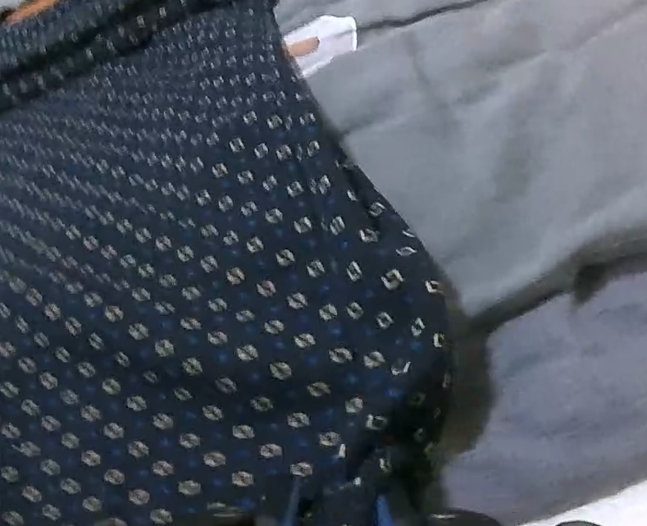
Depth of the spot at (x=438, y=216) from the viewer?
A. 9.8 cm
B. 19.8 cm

B.

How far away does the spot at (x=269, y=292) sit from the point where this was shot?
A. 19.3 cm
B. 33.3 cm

A.

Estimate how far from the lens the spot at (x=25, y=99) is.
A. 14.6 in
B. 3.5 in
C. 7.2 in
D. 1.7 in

A.

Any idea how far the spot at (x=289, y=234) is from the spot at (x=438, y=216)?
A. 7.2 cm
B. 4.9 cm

B.

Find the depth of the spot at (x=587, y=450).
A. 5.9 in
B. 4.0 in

A.

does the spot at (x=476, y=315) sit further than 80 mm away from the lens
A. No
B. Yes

B.

